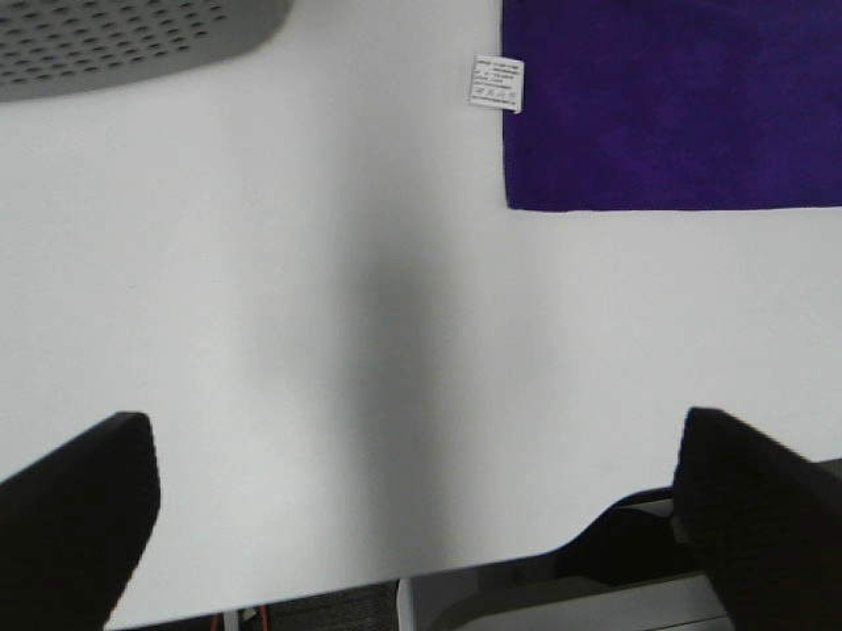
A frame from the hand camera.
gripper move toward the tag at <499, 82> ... right: 5 centimeters, then up: 5 centimeters, then forward: 27 centimeters
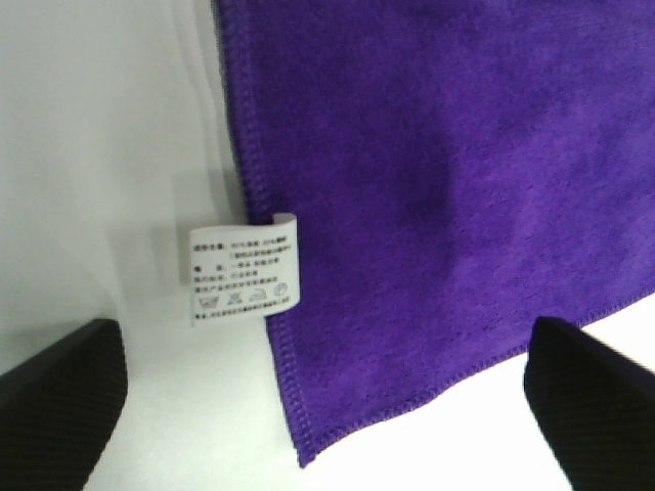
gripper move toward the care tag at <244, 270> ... left: 2 centimeters, then up: 2 centimeters, then forward: 1 centimeter
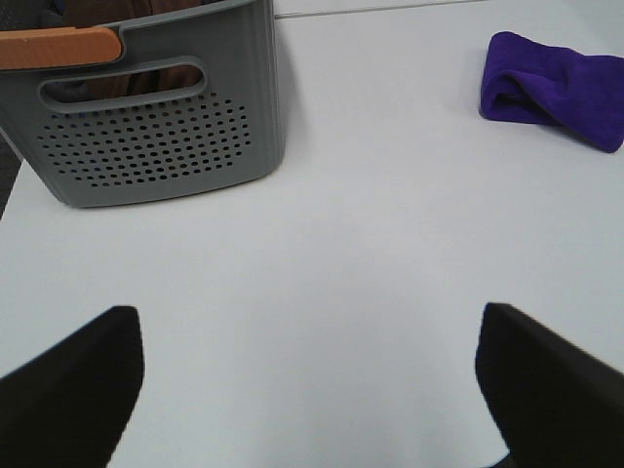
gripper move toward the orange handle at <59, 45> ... left: 16 centimeters, then up: 6 centimeters, then forward: 24 centimeters
